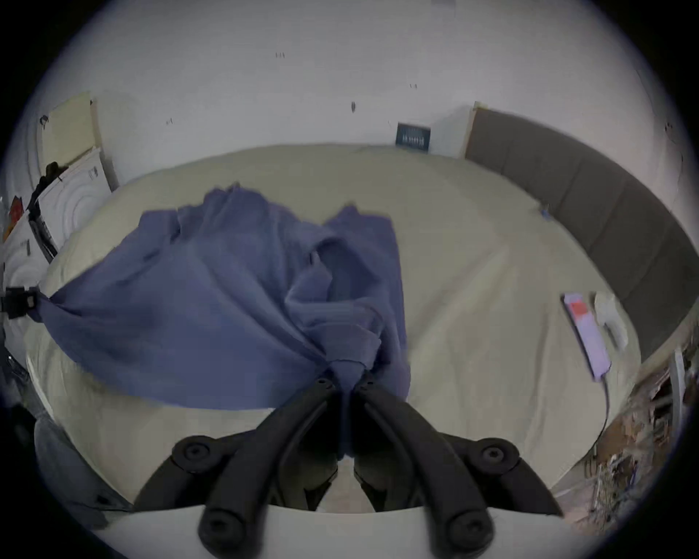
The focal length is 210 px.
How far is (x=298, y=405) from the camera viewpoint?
7.2cm

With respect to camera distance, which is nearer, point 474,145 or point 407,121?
point 474,145

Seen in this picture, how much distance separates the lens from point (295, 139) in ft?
2.699

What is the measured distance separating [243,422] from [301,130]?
1.080 meters

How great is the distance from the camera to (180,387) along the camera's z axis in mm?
132

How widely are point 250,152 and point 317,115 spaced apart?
1.350 feet

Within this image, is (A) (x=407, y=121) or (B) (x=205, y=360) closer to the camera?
(B) (x=205, y=360)

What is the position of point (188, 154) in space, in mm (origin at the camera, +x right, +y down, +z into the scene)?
(-877, -687, 758)

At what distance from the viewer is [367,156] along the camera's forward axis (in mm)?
523

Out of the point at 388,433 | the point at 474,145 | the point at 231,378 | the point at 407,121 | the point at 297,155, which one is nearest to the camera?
the point at 388,433

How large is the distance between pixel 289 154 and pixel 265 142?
481 millimetres

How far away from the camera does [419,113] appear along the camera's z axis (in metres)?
0.754

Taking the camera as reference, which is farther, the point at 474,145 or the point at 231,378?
the point at 474,145

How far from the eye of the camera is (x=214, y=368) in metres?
0.146

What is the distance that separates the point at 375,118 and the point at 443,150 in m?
0.390

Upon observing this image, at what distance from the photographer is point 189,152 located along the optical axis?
0.752 metres

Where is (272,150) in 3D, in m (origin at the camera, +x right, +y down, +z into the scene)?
(-0.259, -0.432, 0.572)

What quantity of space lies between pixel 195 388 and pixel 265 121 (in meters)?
1.076

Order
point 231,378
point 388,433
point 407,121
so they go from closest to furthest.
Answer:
point 388,433 < point 231,378 < point 407,121

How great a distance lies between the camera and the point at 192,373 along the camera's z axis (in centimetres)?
14.0

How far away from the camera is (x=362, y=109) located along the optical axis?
0.747 metres

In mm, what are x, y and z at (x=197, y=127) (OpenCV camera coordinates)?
(-773, -776, 668)

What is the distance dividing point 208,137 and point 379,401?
4.113 feet
